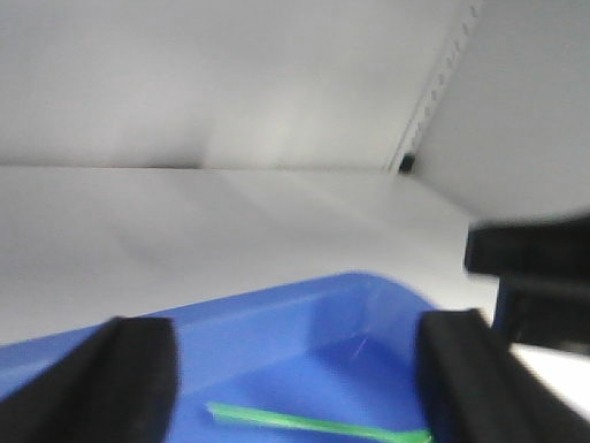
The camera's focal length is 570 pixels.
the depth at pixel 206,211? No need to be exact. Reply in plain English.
About 413 mm from the camera.
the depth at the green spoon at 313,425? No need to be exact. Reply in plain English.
About 256 mm from the camera.
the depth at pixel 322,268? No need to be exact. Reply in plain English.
About 398 mm from the camera.
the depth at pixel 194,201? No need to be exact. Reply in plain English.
About 419 mm from the camera.
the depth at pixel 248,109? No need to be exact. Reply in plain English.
About 490 mm from the camera.
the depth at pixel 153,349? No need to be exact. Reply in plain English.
About 95 mm from the camera.
